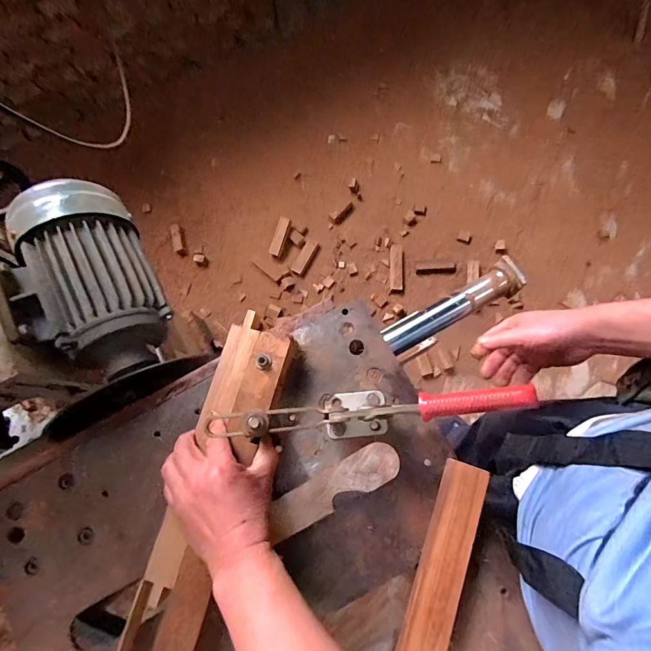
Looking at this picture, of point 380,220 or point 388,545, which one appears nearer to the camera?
point 388,545

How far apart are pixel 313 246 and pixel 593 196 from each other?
1.022m

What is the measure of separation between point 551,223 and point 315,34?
4.200ft

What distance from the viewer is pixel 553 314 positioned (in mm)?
468

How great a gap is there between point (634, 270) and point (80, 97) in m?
2.111

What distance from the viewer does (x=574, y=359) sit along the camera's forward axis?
47.6cm

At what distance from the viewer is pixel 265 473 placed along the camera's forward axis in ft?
1.294

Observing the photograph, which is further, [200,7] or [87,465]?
[200,7]

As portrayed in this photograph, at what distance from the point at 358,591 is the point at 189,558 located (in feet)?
0.586

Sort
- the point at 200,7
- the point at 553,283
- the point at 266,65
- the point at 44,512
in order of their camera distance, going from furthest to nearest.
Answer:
the point at 266,65 → the point at 200,7 → the point at 553,283 → the point at 44,512

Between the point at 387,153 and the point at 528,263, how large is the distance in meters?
0.671

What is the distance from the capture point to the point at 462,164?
1.494 metres

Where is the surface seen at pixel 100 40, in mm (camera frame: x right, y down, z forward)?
(-820, -1041, 1418)

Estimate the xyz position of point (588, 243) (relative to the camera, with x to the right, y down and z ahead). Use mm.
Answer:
(928, -288, 1371)

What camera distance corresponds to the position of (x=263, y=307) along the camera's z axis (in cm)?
133.1

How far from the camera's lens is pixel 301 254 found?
140.7 centimetres

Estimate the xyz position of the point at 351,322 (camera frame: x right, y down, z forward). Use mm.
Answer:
(33, -4, 480)

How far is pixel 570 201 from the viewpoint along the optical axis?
4.576ft

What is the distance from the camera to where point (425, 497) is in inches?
16.85

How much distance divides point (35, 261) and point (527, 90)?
6.444 ft

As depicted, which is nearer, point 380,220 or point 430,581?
point 430,581

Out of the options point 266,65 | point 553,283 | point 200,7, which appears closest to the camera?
point 553,283

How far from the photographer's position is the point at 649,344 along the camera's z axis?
40.6 centimetres
